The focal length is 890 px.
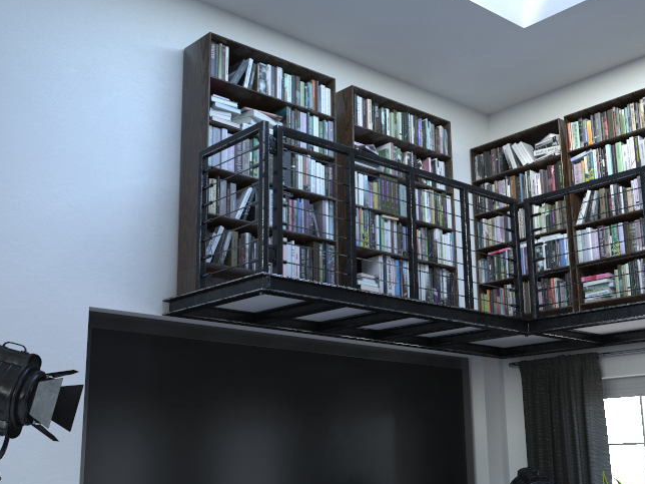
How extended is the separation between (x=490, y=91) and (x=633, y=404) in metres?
2.66

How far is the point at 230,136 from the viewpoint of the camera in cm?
492

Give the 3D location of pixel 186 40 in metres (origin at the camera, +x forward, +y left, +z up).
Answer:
(5.65, 0.87, 1.28)

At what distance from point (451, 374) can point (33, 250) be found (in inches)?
138

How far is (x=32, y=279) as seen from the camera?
4.64m

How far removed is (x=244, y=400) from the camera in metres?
5.54

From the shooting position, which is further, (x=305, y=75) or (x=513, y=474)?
(x=513, y=474)

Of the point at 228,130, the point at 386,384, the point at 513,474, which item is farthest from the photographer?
the point at 513,474

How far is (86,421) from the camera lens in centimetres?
480

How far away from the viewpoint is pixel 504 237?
23.1 feet

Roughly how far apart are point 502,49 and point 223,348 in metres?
2.99

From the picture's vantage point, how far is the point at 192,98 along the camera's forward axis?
5.43 meters

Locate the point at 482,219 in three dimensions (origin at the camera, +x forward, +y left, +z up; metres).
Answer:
(7.24, -1.29, 0.18)

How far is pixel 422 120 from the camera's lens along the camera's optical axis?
264 inches

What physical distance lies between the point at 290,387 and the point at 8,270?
206cm

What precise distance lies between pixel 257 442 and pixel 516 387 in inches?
96.0

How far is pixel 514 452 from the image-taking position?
273 inches

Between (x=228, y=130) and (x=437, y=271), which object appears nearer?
(x=228, y=130)

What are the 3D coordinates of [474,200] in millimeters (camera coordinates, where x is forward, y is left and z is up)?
(7298, -1239, 335)

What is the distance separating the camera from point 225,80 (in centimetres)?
549

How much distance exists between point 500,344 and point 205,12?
130 inches

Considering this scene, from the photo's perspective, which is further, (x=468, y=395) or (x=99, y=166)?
(x=468, y=395)

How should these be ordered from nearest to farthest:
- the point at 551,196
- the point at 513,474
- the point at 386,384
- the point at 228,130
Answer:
1. the point at 228,130
2. the point at 551,196
3. the point at 386,384
4. the point at 513,474
